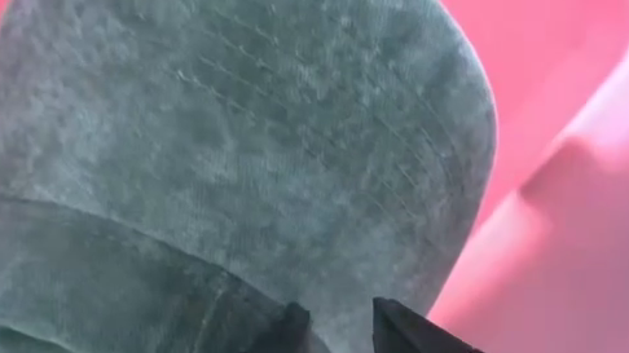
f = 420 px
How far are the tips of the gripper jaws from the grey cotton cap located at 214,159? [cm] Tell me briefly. The grey cotton cap located at 214,159 is 4.9 centimetres away.
